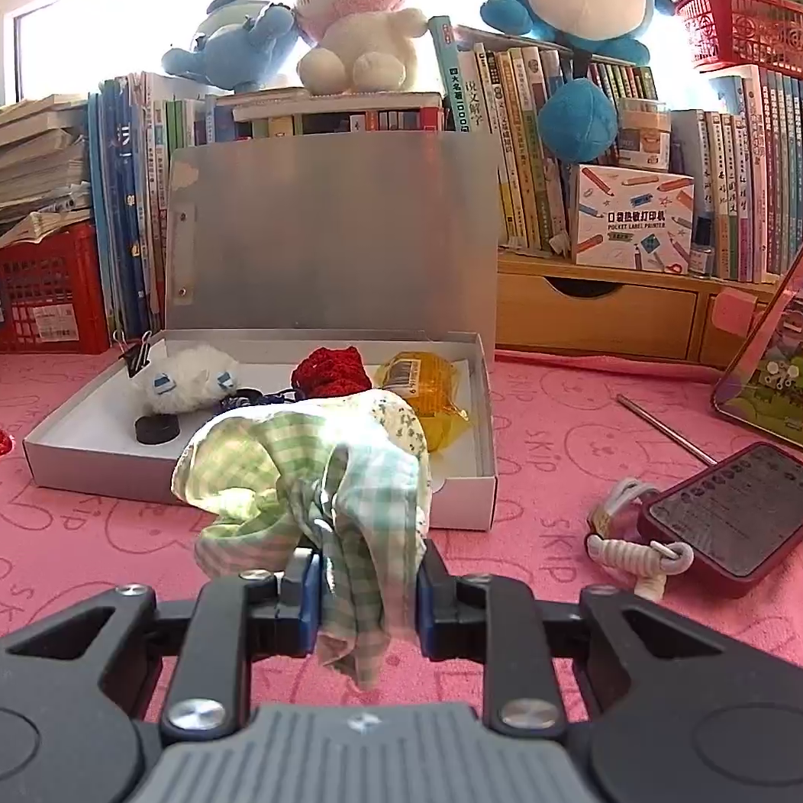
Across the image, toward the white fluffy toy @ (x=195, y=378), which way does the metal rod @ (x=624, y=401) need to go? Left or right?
left
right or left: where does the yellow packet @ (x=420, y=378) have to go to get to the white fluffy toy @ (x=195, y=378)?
left
